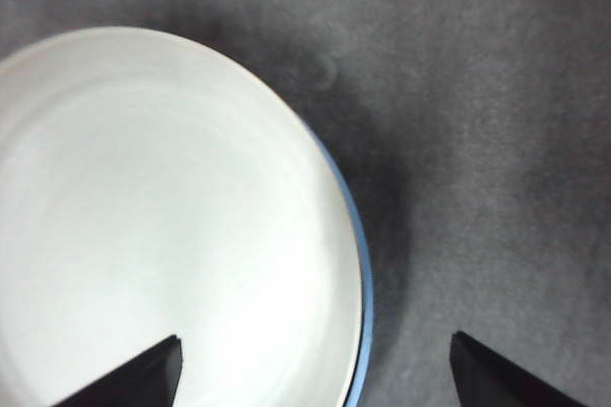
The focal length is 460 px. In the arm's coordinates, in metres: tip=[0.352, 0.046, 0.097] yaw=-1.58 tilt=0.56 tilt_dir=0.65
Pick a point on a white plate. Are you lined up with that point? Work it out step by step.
White plate: pixel (155, 249)
Spot straight below the gripper: (364, 328)
Offset right in the image ≈ -0.104 m
Offset up in the image ≈ 0.029 m
Image right, in the arm's axes = (cos(yaw), sin(yaw)) = (cos(-1.58), sin(-1.58)) = (-0.009, -1.000)
Image up, in the arm's axes = (-sin(yaw), cos(yaw)) = (1.000, -0.009)
Move = offset right * image right + offset up * image up = -0.104 * (-0.009, -1.000) + 0.029 * (1.000, -0.009) = (0.030, 0.104) m
Target = tip + move = (0.352, 0.046) + (0.030, 0.104) = (0.382, 0.150) m
Distance to move = sqrt(0.030^2 + 0.104^2) = 0.108 m
Lined up (within 0.02 m)? 0.108 >= 0.02, so no
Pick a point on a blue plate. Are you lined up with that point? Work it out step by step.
Blue plate: pixel (362, 246)
Spot straight below the gripper: (364, 328)
Offset right in the image ≈ 0.000 m
Offset up in the image ≈ 0.030 m
Image right, in the arm's axes = (cos(yaw), sin(yaw)) = (cos(-1.58), sin(-1.58)) = (-0.009, -1.000)
Image up, in the arm's axes = (-sin(yaw), cos(yaw)) = (1.000, -0.009)
Move = offset right * image right + offset up * image up = 0.000 * (-0.009, -1.000) + 0.030 * (1.000, -0.009) = (0.030, 0.000) m
Target = tip + move = (0.352, 0.046) + (0.030, 0.000) = (0.382, 0.046) m
Distance to move = sqrt(0.030^2 + 0.000^2) = 0.030 m
Lined up (within 0.02 m)? 0.030 >= 0.02, so no
